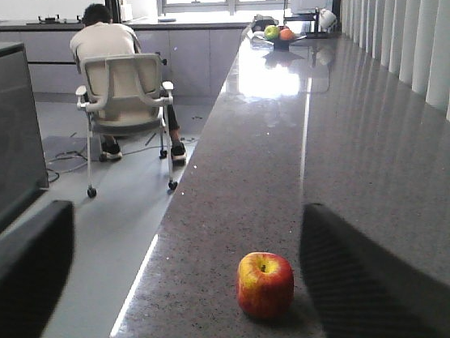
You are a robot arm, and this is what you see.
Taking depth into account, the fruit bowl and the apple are 6 feet apart.
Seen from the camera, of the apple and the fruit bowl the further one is the fruit bowl.
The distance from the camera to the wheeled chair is 8 feet.
